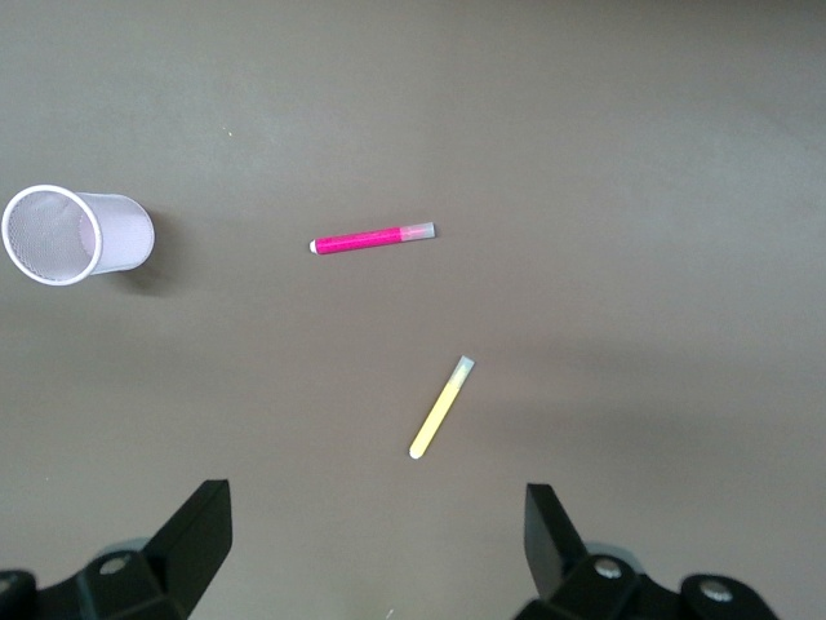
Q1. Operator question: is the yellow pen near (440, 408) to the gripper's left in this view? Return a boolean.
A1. False

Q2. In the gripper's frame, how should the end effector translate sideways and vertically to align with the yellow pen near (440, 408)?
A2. 0.042 meters right, 0.096 meters down

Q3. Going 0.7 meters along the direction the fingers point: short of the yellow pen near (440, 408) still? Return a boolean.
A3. False

